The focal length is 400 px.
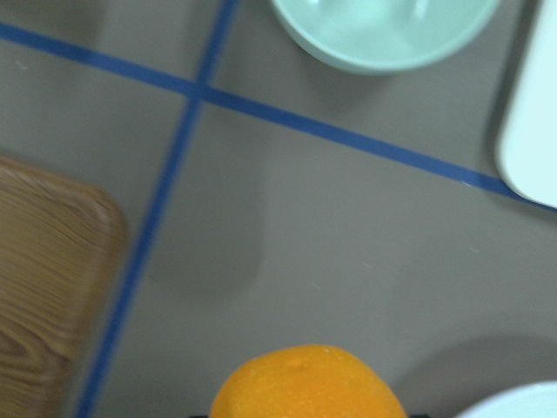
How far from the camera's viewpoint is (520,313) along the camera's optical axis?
278 millimetres

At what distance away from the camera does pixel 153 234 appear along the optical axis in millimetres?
257

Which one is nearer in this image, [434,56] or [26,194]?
[434,56]

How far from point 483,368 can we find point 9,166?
0.331 meters

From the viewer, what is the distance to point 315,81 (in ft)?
0.871

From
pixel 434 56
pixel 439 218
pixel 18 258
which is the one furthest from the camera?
pixel 439 218

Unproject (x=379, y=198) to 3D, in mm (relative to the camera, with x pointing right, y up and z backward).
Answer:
(68, 8, -269)

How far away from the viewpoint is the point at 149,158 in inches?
10.12

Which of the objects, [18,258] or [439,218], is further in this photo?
[439,218]

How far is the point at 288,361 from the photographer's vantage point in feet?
0.442

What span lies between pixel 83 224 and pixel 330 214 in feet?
0.500

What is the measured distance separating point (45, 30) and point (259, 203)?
6.79 inches

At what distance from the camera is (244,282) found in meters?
0.262

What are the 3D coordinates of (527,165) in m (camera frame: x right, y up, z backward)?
(0.169, 0.031, -0.274)

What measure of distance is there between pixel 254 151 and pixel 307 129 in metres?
0.038

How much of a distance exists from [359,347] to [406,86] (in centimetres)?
17.6

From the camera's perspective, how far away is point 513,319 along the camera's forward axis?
0.278 m

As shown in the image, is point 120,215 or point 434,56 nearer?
point 434,56

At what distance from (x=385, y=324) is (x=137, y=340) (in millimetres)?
162

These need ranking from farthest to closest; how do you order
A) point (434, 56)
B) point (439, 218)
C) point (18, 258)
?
point (439, 218), point (18, 258), point (434, 56)

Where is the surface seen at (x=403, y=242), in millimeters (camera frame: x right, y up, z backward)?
(84, -21, -271)

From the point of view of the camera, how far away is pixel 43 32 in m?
0.252

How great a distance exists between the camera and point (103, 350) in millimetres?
253
